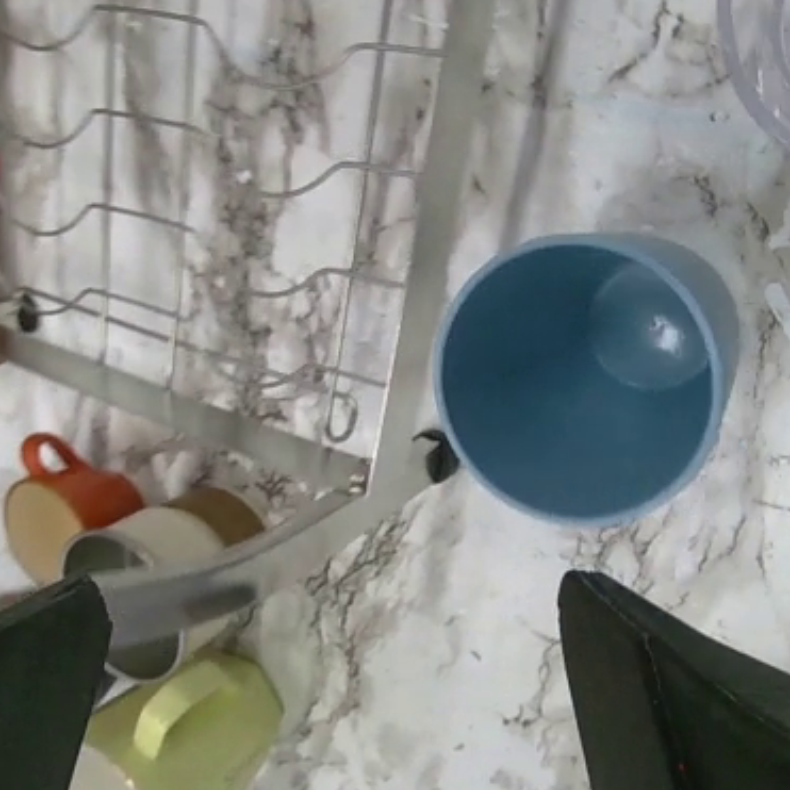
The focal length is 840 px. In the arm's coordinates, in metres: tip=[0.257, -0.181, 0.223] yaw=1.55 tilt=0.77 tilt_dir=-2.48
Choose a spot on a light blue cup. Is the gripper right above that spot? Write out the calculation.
Light blue cup: at (588, 346)
Spot straight below the gripper: (593, 422)
Error right in the image: about -0.016 m
Error up in the image: about 0.019 m
Image right, in the arm's axes = (cos(yaw), sin(yaw)) = (cos(1.55), sin(1.55)) = (0.021, 1.000)
Image up, in the arm's axes = (-sin(yaw), cos(yaw)) = (-1.000, 0.021)
Move = error right * image right + error up * image up = -0.016 * (0.021, 1.000) + 0.019 * (-1.000, 0.021) = (-0.019, -0.016) m
Goal = tip + move = (0.257, -0.181) + (-0.019, -0.016) = (0.238, -0.197) m
Distance to move = sqrt((-0.019)^2 + (-0.016)^2) = 0.025 m
Lined up (within 0.02 m)? 0.025 >= 0.02, so no
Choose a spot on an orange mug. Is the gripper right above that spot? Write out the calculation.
Orange mug: at (77, 497)
Spot straight below the gripper: (593, 422)
Error right in the image: about -0.260 m
Error up in the image: about -0.069 m
Image right, in the arm's axes = (cos(yaw), sin(yaw)) = (cos(1.55), sin(1.55)) = (0.021, 1.000)
Image up, in the arm's axes = (-sin(yaw), cos(yaw)) = (-1.000, 0.021)
Move = error right * image right + error up * image up = -0.260 * (0.021, 1.000) + (-0.069) * (-1.000, 0.021) = (0.064, -0.261) m
Goal = tip + move = (0.257, -0.181) + (0.064, -0.261) = (0.321, -0.442) m
Distance to move = sqrt(0.064^2 + (-0.261)^2) = 0.269 m
Lined up (within 0.02 m)? 0.269 >= 0.02, so no
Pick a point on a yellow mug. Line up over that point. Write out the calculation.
Yellow mug: at (177, 746)
Spot straight below the gripper: (593, 422)
Error right in the image: about -0.174 m
Error up in the image: about -0.171 m
Image right, in the arm's axes = (cos(yaw), sin(yaw)) = (cos(1.55), sin(1.55)) = (0.021, 1.000)
Image up, in the arm's axes = (-sin(yaw), cos(yaw)) = (-1.000, 0.021)
Move = error right * image right + error up * image up = -0.174 * (0.021, 1.000) + (-0.171) * (-1.000, 0.021) = (0.167, -0.178) m
Goal = tip + move = (0.257, -0.181) + (0.167, -0.178) = (0.424, -0.359) m
Distance to move = sqrt(0.167^2 + (-0.178)^2) = 0.244 m
Already lined up (within 0.02 m)? 0.244 >= 0.02, so no
